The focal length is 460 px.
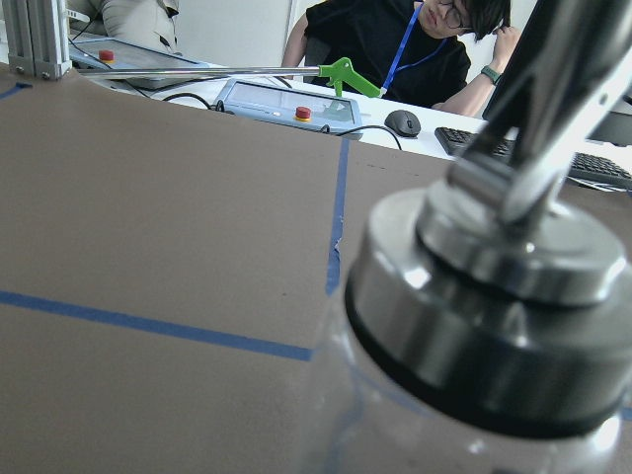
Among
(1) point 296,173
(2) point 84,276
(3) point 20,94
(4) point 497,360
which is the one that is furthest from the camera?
(3) point 20,94

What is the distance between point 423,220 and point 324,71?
904 mm

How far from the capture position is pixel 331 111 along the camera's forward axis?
3.177 ft

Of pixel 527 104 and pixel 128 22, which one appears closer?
pixel 527 104

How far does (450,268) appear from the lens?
0.173 meters

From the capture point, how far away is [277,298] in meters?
0.315

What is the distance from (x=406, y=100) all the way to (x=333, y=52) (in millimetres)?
312

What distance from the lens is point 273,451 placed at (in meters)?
0.220

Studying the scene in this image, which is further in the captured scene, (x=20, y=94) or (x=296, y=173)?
(x=20, y=94)

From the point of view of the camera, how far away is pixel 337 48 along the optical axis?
1566 mm

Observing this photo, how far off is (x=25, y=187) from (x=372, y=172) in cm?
34.8

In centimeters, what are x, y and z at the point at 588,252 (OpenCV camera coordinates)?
(12.0, 0.7, 20.2)

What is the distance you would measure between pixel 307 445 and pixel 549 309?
0.126 m

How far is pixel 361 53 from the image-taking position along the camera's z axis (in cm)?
151.6

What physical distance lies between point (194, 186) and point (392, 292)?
11.81 inches

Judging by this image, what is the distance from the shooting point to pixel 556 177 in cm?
18.1

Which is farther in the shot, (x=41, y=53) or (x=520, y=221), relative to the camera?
(x=41, y=53)

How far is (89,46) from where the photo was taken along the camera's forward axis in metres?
1.033

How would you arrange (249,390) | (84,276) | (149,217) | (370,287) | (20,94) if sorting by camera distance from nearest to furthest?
(370,287) < (249,390) < (84,276) < (149,217) < (20,94)

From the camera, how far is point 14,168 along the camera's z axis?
15.51 inches

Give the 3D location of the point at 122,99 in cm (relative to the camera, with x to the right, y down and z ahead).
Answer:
(-24.8, -17.4, 58.2)

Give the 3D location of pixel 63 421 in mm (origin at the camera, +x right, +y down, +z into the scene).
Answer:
(-118, 87, 212)

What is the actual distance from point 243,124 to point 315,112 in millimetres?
380
